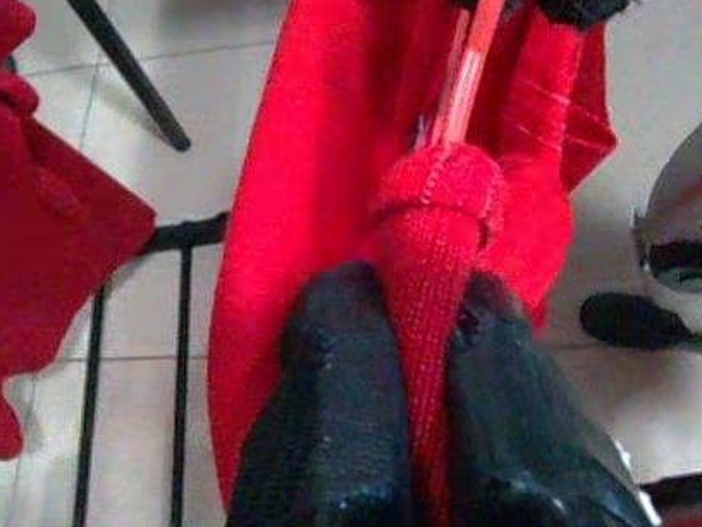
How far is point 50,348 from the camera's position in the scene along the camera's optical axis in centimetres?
81.7

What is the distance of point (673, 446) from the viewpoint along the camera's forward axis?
0.792 metres

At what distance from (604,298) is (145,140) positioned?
0.712 metres

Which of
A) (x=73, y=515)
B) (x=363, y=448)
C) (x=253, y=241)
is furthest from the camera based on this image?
(x=73, y=515)

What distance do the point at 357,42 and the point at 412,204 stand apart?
0.080m

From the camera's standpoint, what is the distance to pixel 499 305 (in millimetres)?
74

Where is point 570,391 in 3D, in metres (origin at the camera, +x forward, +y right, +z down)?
(0.066, 0.021, 0.012)

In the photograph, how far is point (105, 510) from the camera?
85.9 cm

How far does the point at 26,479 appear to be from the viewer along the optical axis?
3.001ft

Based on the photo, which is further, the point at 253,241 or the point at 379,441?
the point at 253,241

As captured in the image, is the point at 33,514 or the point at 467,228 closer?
the point at 467,228

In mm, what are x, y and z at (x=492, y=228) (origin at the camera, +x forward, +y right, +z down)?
(82, 17, -4)

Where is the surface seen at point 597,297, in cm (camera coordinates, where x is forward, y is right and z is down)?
(85.1, 30.0, 4.1)

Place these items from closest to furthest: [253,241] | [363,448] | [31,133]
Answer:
1. [363,448]
2. [253,241]
3. [31,133]

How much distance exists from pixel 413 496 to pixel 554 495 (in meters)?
0.014

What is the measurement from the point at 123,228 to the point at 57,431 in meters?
0.316

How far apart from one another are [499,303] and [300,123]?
0.243 feet

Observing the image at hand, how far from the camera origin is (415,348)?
71mm

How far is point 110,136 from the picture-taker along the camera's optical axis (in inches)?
43.30

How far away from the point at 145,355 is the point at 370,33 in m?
0.848

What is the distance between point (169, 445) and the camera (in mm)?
875

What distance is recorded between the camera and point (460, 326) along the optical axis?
7.2 centimetres

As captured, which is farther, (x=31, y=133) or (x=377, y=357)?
(x=31, y=133)
